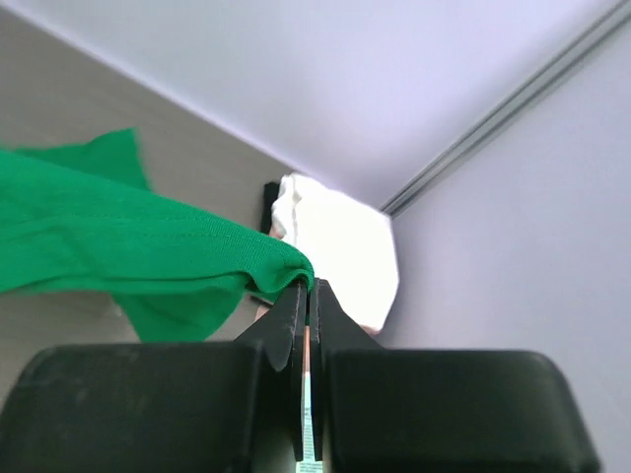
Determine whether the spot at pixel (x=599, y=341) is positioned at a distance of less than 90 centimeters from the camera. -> Yep
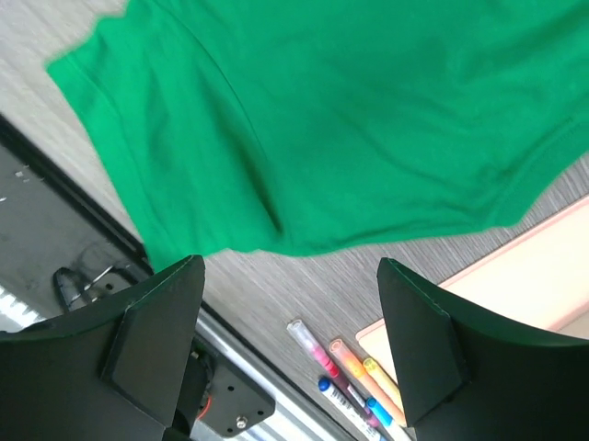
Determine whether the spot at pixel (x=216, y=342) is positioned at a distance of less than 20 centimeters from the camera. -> Nope
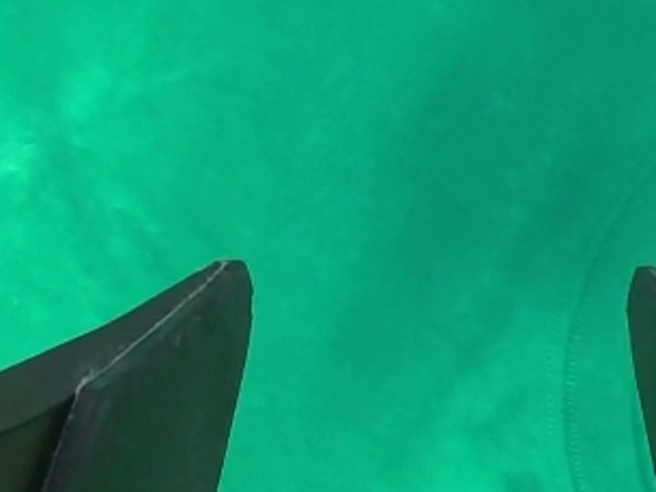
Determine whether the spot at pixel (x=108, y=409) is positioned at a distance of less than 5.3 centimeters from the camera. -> Nope
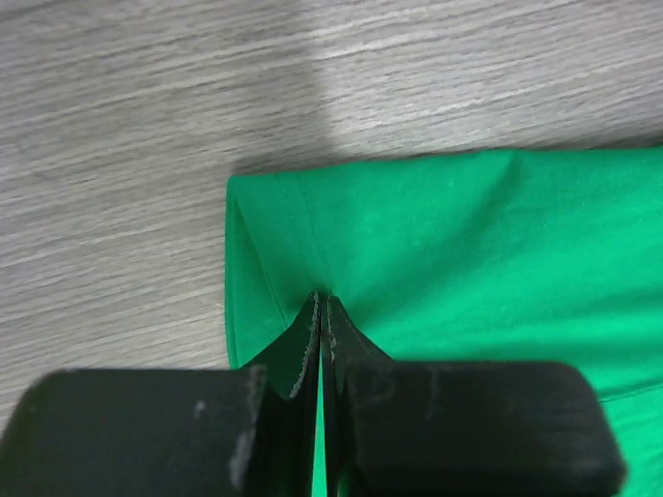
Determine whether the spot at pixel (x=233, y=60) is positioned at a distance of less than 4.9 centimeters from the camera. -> Nope
